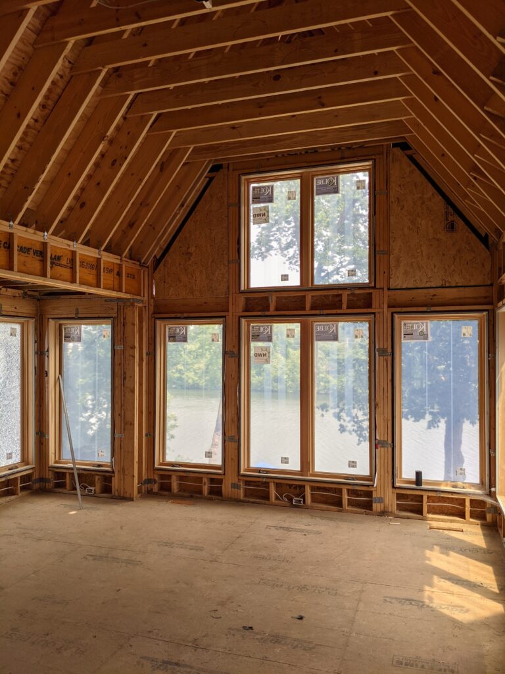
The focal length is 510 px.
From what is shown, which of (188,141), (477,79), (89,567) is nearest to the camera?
(477,79)

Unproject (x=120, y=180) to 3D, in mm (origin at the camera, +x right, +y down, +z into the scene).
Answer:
(-1602, -1898, 6207)

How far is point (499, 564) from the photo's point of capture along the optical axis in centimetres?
520

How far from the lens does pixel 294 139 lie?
22.0 ft

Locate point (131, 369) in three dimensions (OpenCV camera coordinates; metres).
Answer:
(-1.77, 0.47, 7.43)

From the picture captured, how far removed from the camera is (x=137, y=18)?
3.82m

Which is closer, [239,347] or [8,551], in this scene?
[8,551]

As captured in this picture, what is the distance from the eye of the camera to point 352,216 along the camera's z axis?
6.93 m

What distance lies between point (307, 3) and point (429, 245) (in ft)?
11.6

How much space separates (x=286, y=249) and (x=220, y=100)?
2.53 meters

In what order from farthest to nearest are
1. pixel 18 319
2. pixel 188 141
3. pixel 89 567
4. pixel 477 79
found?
pixel 18 319 → pixel 188 141 → pixel 89 567 → pixel 477 79

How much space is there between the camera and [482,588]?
470 cm

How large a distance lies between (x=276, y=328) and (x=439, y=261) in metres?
2.34

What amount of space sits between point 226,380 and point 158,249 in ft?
7.40

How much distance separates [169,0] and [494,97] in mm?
2428

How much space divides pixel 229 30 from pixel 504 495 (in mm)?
5733

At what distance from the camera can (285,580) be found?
15.8 ft

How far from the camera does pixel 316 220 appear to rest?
7.07 metres

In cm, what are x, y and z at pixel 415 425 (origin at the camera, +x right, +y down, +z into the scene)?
(212, 115, 664)

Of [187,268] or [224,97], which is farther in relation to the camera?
[187,268]

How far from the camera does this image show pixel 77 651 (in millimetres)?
3658

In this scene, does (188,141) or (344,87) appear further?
(188,141)

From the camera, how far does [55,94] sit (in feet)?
15.7
